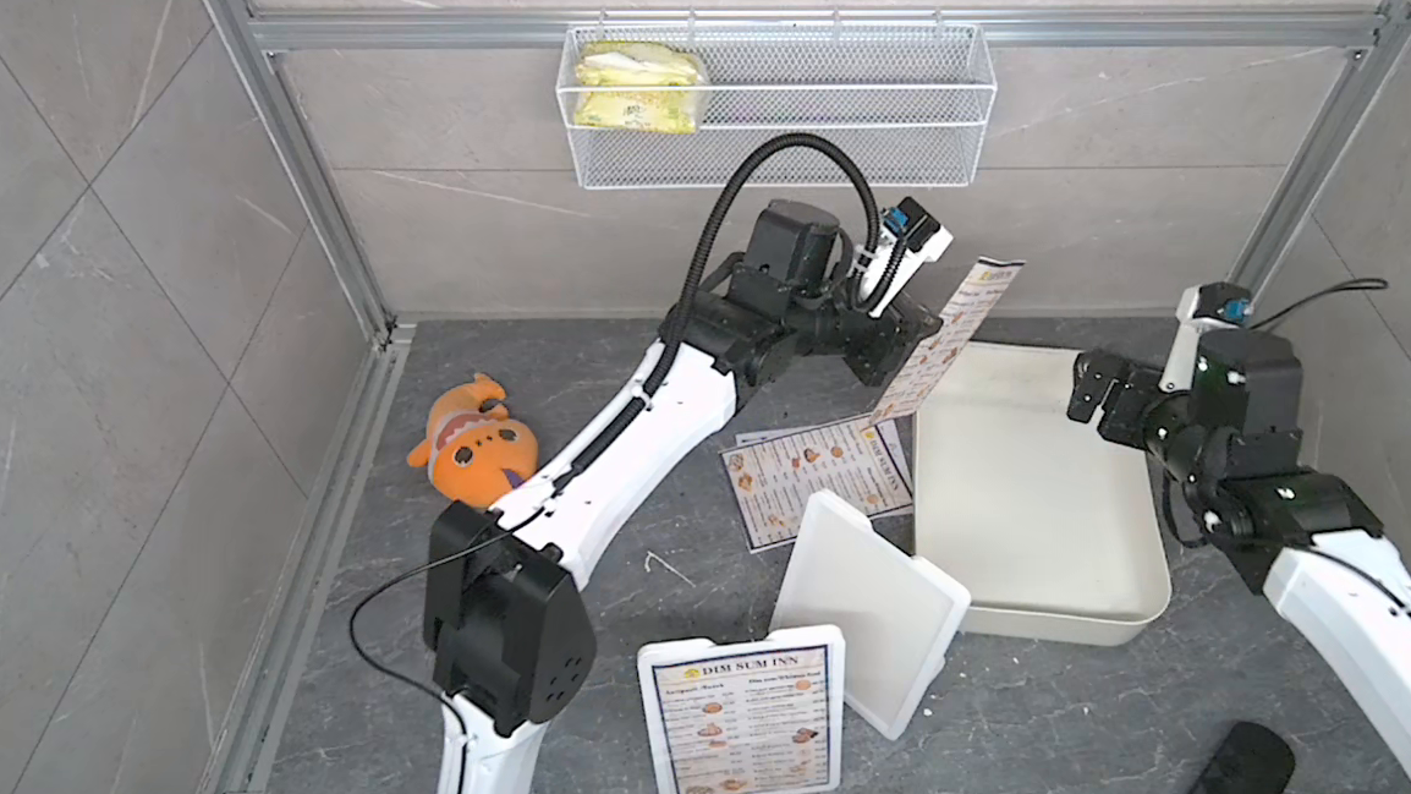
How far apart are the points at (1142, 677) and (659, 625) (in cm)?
50.2
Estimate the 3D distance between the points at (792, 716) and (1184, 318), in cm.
46.3
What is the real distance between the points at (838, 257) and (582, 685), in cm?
36.1
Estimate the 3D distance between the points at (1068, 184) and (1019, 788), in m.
0.706
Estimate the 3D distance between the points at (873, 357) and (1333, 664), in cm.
37.4
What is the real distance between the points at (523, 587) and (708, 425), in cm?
17.1
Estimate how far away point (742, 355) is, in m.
0.613
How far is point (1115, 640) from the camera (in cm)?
92.7
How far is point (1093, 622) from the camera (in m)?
0.879
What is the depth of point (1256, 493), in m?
0.569
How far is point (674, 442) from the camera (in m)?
0.596
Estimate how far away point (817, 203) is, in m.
0.698
